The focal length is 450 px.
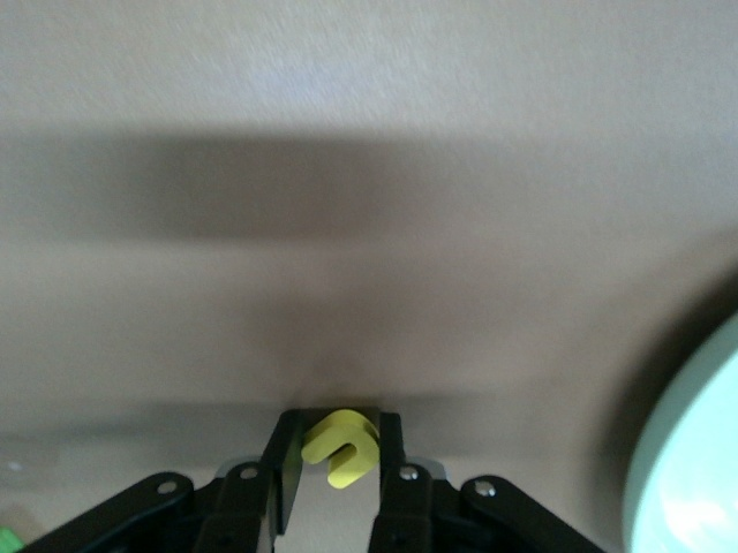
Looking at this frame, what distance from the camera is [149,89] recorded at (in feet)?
0.402

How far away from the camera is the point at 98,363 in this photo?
0.145 metres

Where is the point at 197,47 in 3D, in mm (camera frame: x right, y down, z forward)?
(-48, -63, 121)

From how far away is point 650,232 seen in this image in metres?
0.148

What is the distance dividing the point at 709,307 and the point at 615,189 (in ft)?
0.195

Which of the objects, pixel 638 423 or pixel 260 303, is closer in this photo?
pixel 260 303

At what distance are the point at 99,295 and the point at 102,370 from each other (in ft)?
0.087

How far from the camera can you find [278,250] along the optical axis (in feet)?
0.458

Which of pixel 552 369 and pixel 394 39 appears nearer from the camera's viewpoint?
pixel 394 39

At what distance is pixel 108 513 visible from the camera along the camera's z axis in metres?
0.100

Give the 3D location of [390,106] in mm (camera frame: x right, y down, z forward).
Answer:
(5, -50, 130)

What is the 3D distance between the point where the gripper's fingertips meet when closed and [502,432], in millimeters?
60

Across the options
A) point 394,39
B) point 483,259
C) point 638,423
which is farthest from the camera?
point 638,423

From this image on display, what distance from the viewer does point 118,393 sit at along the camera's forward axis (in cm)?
14.9

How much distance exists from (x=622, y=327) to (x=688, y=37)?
9.3cm

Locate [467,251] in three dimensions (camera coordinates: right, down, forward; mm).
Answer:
(31, -9, 145)

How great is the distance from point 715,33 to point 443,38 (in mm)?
82

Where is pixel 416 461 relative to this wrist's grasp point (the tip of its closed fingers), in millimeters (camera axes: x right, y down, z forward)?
(27, 8, 1)

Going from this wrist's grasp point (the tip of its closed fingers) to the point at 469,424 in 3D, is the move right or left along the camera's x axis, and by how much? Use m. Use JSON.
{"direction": "right", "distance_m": 0.047}

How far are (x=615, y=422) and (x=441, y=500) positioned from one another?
0.095 metres

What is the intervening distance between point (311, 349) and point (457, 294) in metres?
0.052

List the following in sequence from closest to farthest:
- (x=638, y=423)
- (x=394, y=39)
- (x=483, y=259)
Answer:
(x=394, y=39)
(x=483, y=259)
(x=638, y=423)

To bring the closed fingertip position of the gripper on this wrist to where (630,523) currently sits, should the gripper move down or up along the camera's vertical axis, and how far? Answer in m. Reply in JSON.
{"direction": "down", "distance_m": 0.026}

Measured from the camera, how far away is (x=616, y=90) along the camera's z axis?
5.27 inches

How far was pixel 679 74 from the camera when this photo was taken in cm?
13.4

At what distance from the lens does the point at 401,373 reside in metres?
0.156
